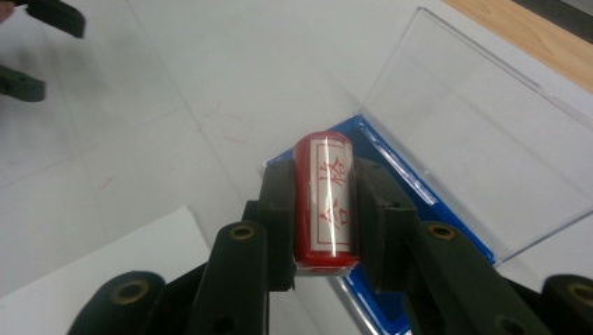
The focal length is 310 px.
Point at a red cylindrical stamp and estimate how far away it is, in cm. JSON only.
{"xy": [326, 246], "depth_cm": 8.5}
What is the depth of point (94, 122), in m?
0.260
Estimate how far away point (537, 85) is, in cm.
26.7
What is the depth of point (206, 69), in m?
0.289
